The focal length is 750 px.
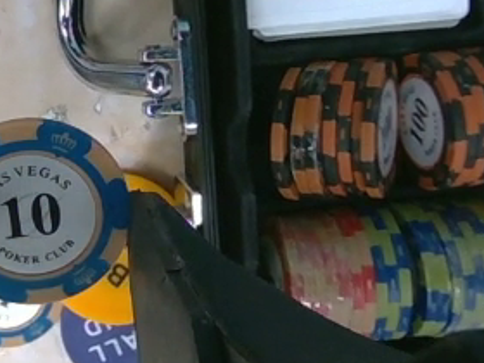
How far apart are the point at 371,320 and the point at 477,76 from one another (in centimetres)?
7.2

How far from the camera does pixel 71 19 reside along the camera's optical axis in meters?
0.217

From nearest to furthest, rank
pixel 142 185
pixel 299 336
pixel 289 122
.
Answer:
pixel 299 336
pixel 289 122
pixel 142 185

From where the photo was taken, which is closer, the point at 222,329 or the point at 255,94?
the point at 222,329

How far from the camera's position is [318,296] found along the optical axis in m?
0.218

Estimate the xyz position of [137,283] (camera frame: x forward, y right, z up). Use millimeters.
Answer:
(130, -18, -17)

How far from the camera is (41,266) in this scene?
5.84 inches

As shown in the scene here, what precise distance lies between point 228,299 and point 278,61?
136 mm

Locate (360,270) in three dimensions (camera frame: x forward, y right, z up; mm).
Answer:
(221, 30, -24)

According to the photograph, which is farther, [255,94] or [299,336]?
[255,94]

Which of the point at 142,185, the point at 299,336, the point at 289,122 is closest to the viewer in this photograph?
the point at 299,336

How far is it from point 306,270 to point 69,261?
8.5cm

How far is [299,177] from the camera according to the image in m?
0.216

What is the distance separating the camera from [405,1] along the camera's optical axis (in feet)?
0.727

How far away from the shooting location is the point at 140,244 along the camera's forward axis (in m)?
0.123

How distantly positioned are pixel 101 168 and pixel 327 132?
0.282 ft

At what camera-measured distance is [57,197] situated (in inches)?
5.64

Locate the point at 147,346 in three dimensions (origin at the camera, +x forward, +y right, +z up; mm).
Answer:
(119, -15, -25)

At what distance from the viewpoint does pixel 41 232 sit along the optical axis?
0.145 meters

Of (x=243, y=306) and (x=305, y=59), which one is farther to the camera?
(x=305, y=59)

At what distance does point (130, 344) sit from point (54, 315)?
0.089 ft

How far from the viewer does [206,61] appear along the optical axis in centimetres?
20.4

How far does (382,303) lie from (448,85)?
62 mm
